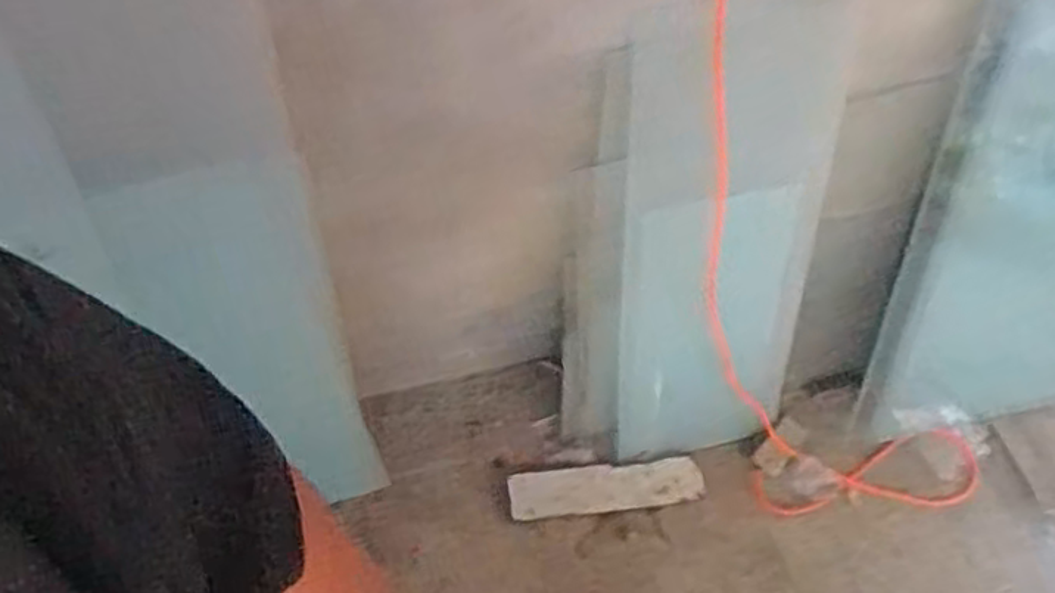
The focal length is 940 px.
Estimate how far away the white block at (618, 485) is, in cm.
165.0
